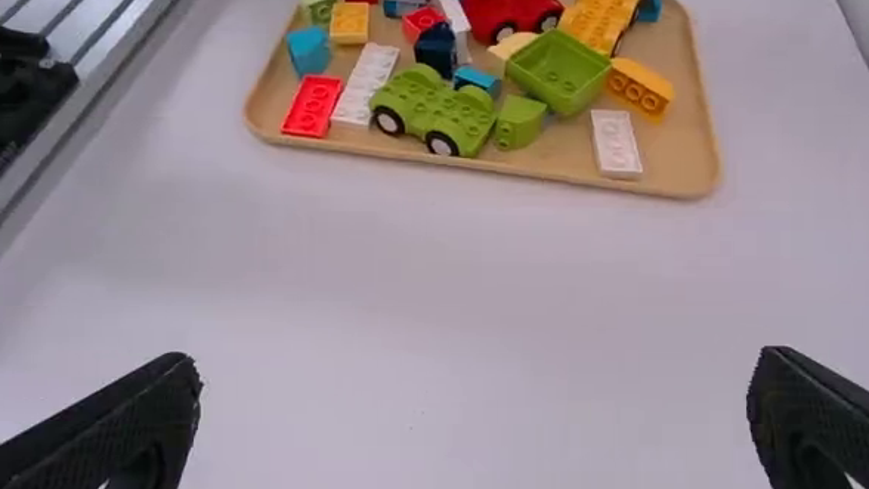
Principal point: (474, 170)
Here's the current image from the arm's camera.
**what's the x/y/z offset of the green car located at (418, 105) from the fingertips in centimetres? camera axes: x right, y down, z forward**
(-4.4, -8.6, 36.1)

